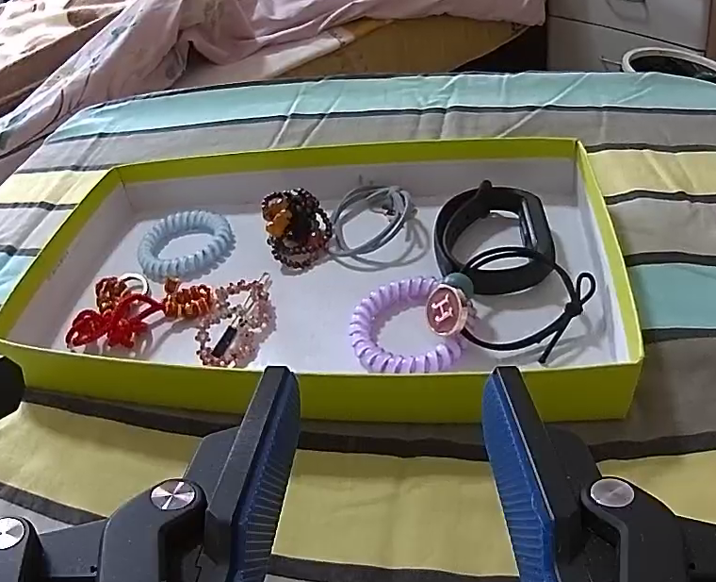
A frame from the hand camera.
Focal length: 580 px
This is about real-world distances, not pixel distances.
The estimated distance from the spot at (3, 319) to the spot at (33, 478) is 8.1 cm.
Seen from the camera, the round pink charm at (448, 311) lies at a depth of 22.3 cm.
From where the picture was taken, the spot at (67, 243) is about 29.7 cm away.
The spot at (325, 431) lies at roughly 21.8 cm from the camera.
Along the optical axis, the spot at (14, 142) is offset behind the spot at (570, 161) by 32.3 cm.
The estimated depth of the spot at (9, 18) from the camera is 135.5 cm.
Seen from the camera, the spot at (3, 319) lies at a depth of 24.7 cm.
